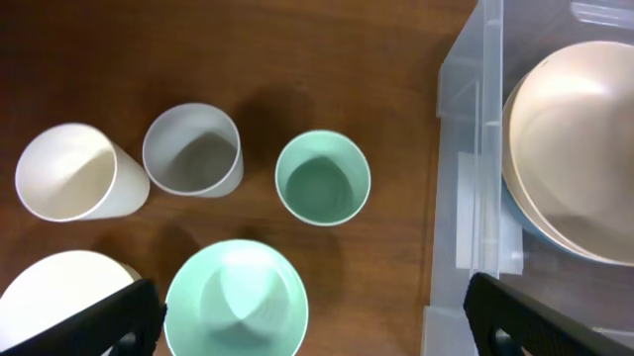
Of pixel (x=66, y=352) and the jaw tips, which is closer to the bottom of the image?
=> pixel (x=66, y=352)
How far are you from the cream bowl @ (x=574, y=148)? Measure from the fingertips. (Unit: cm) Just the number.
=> 37.0
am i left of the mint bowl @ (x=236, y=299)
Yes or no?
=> no
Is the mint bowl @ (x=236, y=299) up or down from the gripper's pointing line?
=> down
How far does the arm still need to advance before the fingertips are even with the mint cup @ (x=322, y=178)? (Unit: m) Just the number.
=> 0.234
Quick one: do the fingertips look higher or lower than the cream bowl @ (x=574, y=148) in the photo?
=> lower
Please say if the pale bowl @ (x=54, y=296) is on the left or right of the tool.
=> left
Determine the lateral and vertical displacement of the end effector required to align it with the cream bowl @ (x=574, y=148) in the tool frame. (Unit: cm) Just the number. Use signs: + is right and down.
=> (27.1, 4.7)
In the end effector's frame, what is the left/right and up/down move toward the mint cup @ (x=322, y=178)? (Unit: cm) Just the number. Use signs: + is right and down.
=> (0.4, 7.7)
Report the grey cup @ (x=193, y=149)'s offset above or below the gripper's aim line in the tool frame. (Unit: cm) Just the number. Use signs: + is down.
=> 4.3
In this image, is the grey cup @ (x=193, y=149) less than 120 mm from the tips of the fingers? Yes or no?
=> no
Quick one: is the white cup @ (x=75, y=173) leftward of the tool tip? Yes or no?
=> yes
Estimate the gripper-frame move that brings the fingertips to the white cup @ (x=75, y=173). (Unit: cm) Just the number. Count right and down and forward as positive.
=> (-21.8, 4.9, 18.8)
